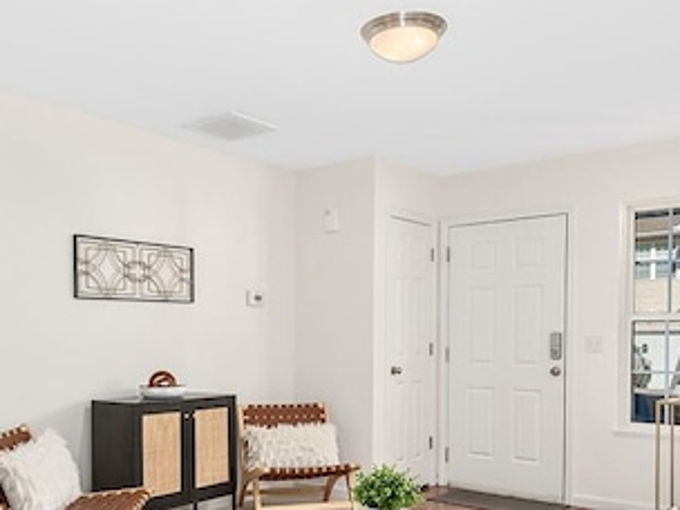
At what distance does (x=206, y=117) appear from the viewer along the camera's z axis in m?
4.42

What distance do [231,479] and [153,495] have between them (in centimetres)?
64

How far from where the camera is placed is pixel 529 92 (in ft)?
13.5

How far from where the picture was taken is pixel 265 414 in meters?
4.98

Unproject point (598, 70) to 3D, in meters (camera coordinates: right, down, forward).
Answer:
(1.20, -0.84, 3.81)

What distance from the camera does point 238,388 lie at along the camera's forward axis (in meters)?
5.25

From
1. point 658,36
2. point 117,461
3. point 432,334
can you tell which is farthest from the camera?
point 432,334

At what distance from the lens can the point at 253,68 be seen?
369 centimetres

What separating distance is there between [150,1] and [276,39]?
574 mm

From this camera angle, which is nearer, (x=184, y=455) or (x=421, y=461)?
(x=184, y=455)

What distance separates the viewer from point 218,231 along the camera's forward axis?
5190mm

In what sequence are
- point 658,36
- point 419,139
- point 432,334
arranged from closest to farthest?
point 658,36
point 419,139
point 432,334

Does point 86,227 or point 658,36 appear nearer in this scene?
point 658,36

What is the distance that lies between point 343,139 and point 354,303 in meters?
1.13

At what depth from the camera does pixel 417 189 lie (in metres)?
5.85

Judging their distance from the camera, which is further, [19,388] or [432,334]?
[432,334]

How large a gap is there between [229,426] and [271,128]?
1798mm

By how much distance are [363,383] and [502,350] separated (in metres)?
1.15

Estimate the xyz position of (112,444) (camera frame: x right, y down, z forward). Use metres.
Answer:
(-1.25, 1.04, 4.09)

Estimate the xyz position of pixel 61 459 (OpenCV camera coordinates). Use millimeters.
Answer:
(-1351, 991, 3572)

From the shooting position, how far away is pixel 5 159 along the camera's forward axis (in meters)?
3.98

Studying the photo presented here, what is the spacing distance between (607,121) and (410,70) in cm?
152

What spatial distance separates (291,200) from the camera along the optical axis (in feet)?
18.9
